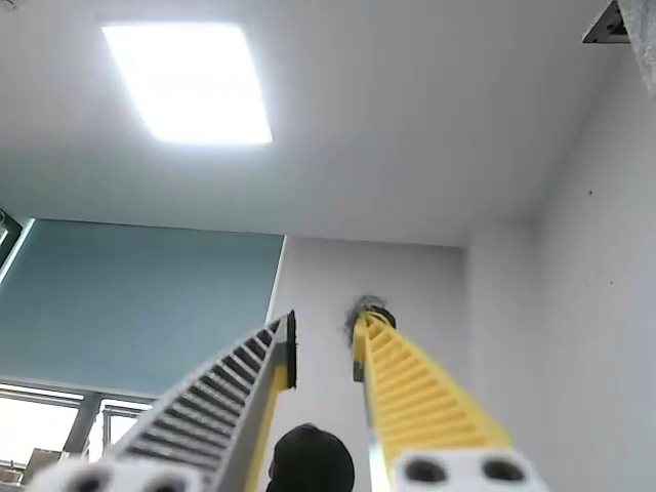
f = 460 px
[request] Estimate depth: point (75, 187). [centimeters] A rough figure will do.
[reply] Maybe 169cm.
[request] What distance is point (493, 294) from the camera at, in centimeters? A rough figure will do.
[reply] I'd say 134cm.
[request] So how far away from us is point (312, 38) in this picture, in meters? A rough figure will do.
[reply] Approximately 0.98m.
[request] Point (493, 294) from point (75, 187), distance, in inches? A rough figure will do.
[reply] About 58in.
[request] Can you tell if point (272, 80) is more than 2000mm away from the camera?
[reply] No.
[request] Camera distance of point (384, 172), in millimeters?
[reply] Depth: 1281mm.
